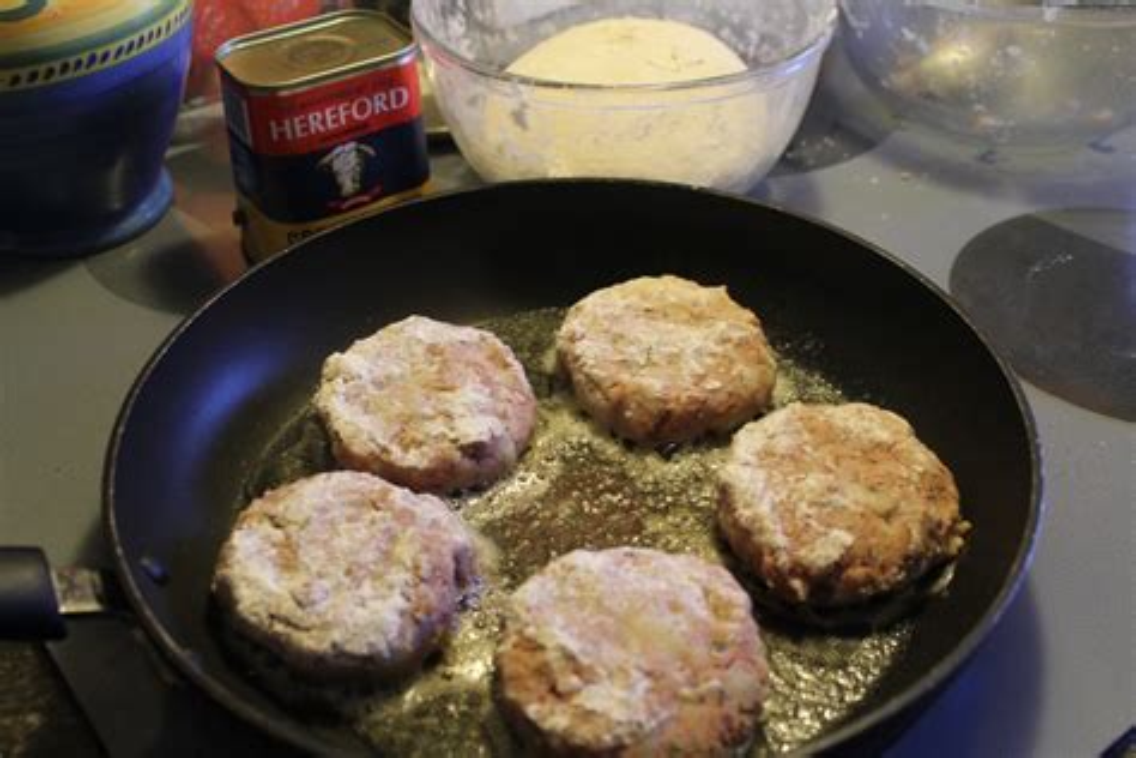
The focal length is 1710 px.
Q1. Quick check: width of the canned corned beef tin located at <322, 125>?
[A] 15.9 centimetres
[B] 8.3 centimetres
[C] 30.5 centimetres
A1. [B]

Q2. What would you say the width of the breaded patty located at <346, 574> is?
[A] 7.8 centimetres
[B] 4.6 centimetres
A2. [A]

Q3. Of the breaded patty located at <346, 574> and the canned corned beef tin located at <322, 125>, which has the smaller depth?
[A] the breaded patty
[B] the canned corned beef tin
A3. [A]

